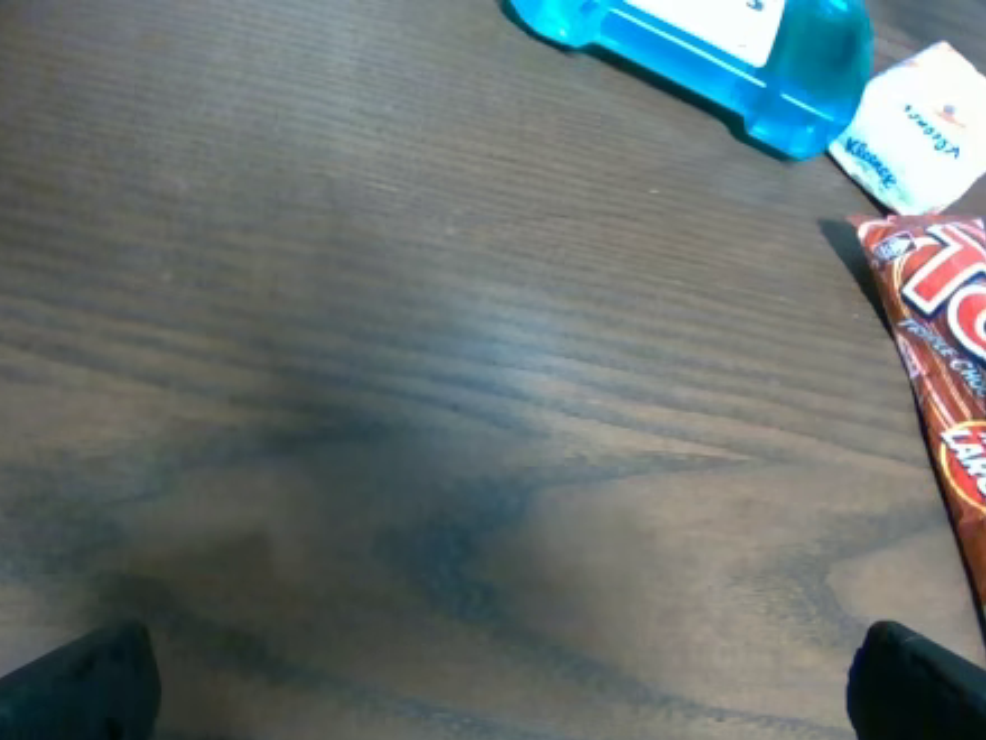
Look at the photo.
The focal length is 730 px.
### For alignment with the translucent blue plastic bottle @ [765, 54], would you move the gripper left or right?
right

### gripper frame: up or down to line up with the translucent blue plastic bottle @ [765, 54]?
Up

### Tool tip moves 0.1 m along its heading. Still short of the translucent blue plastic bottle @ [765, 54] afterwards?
Yes

